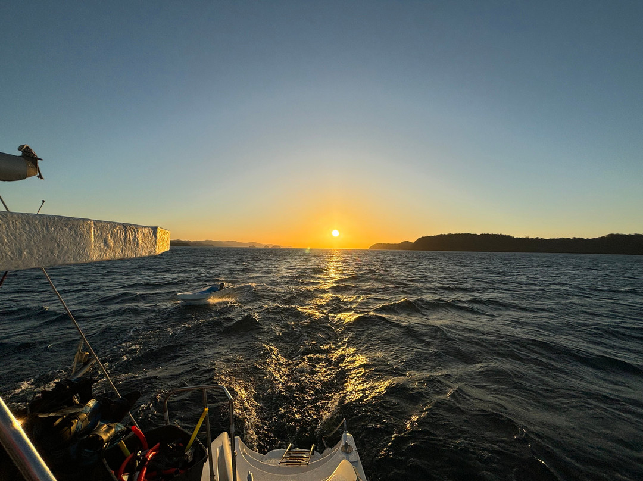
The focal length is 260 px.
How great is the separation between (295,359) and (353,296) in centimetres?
1341

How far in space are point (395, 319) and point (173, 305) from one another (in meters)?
15.5

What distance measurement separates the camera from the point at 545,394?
861 centimetres

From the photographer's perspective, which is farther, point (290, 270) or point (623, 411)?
point (290, 270)

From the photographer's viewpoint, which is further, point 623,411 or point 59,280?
point 59,280

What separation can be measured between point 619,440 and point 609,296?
90.2 feet

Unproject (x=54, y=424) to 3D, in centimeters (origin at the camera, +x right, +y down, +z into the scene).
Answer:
(-283, 195, 280)

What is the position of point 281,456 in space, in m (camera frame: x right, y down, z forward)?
(-0.80, 4.35, 5.31)

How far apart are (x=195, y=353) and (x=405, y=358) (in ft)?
29.0

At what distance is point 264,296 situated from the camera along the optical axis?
2284 cm

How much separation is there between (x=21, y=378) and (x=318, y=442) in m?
10.5

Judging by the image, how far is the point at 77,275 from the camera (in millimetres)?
36812

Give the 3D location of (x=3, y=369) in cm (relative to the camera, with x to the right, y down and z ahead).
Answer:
(-1154, 469, 959)

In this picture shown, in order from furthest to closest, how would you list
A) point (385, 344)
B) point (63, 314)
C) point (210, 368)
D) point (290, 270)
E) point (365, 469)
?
point (290, 270), point (63, 314), point (385, 344), point (210, 368), point (365, 469)

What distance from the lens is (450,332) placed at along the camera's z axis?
13.9 meters

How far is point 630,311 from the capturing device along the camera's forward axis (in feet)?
64.5

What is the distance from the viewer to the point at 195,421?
737 cm

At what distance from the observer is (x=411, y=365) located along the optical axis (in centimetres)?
1033

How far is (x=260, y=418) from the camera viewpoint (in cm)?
739

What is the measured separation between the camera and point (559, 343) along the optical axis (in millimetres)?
12570

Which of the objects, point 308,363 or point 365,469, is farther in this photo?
point 308,363

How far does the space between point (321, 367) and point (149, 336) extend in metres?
8.82

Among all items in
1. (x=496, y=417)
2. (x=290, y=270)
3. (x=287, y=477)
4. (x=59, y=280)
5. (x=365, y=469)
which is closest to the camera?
(x=287, y=477)
